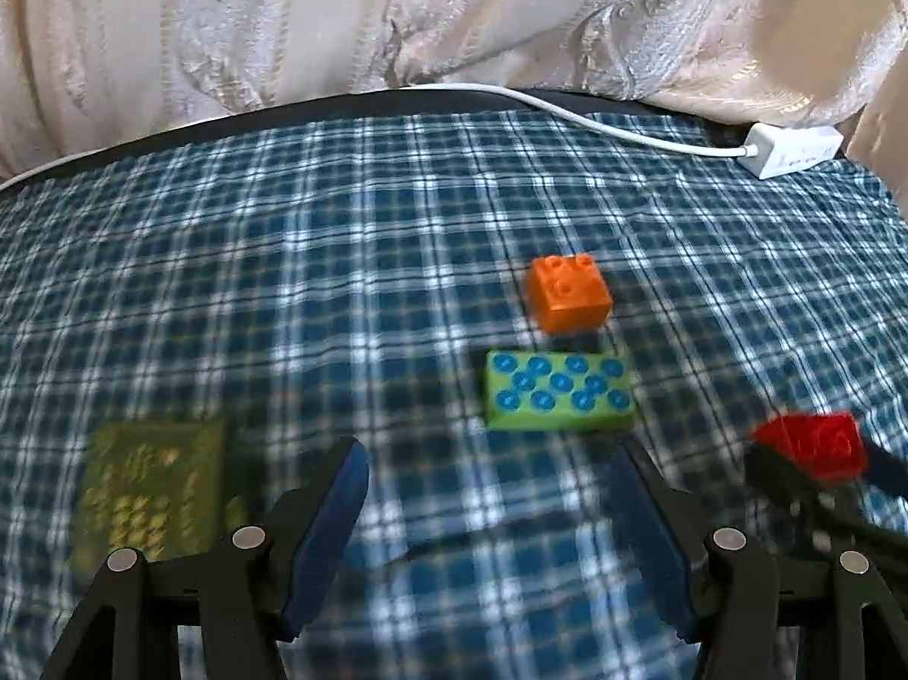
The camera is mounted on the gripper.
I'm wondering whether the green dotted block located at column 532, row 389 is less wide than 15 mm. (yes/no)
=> no
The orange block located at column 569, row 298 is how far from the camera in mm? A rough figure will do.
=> 207 mm
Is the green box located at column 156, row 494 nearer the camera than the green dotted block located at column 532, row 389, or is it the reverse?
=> the green box
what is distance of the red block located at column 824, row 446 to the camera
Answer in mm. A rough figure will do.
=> 159 mm
